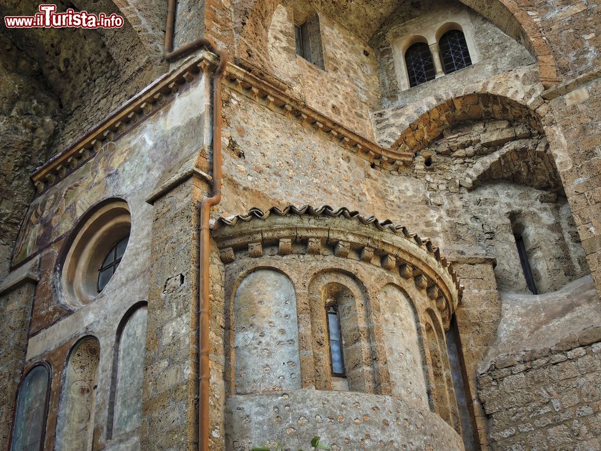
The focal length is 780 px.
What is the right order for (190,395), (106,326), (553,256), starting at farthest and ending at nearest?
1. (553,256)
2. (106,326)
3. (190,395)

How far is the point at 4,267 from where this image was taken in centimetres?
1274

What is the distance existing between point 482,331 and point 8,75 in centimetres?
920

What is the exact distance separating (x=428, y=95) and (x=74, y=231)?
6.64m

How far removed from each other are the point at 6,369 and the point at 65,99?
5.25 meters

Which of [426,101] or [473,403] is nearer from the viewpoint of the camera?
[473,403]

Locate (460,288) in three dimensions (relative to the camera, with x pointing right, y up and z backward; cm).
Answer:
(236, -93, -1153)

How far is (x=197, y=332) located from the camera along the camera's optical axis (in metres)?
8.66

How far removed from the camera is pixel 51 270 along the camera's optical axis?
11711 mm

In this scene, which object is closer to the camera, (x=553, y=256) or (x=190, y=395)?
(x=190, y=395)

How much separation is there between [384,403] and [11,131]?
8357 millimetres

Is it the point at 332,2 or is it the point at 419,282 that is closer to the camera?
the point at 419,282

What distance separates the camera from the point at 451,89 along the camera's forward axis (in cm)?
1381

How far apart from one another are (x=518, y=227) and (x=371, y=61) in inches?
181

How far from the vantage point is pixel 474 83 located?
13.6 metres

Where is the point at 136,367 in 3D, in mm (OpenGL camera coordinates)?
(-1964, -1704, -9383)

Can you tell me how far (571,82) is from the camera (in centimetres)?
1222

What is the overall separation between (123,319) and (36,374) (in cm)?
204

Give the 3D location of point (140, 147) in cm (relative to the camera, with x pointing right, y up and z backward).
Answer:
(-232, 114, -1138)

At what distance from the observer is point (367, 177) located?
1299 centimetres

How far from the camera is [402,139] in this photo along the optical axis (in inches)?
543

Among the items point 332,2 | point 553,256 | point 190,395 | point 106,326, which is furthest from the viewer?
point 332,2

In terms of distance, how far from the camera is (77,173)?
12.4 m
